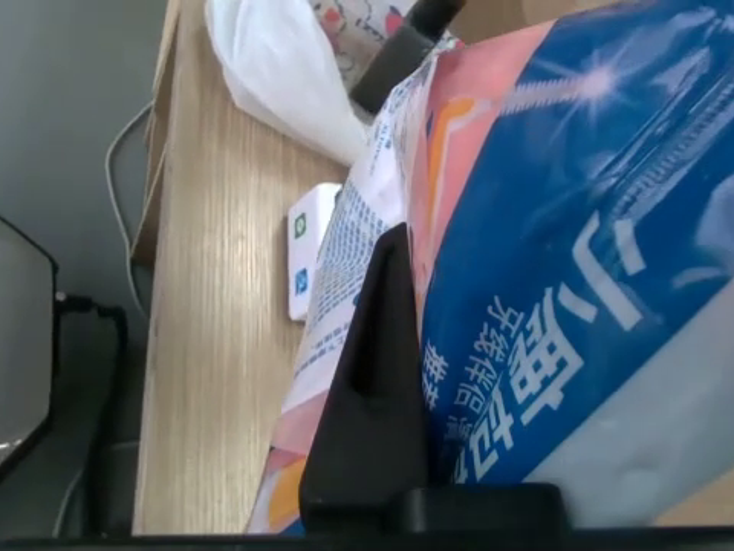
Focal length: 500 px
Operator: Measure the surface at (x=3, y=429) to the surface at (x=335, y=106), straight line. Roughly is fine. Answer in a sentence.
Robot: From the surface at (x=3, y=429) to the surface at (x=335, y=106) it is 65 centimeters.
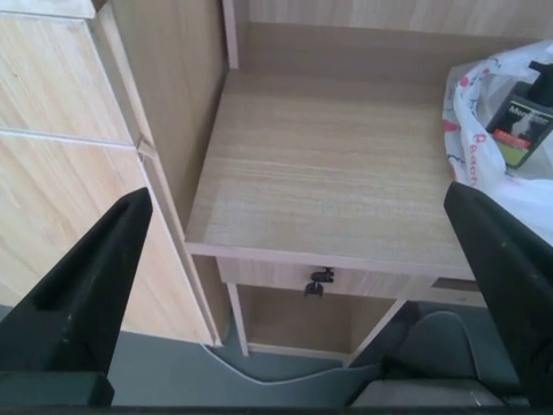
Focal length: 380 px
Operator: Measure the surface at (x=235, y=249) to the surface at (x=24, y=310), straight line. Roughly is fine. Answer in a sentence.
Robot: From the surface at (x=235, y=249) to the surface at (x=24, y=310) it is 35 centimeters.
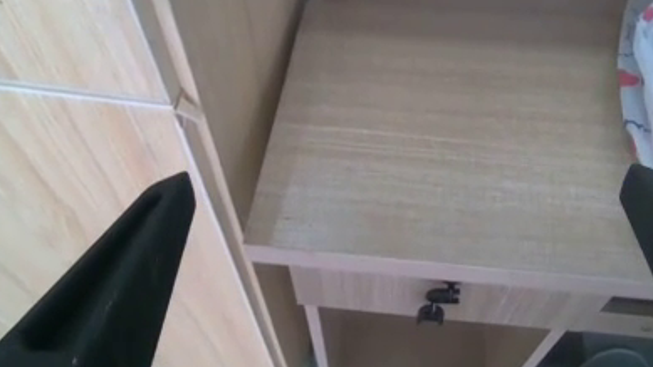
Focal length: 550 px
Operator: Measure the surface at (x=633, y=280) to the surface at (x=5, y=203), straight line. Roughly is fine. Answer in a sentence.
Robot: From the surface at (x=633, y=280) to the surface at (x=5, y=203) it is 56 centimeters.
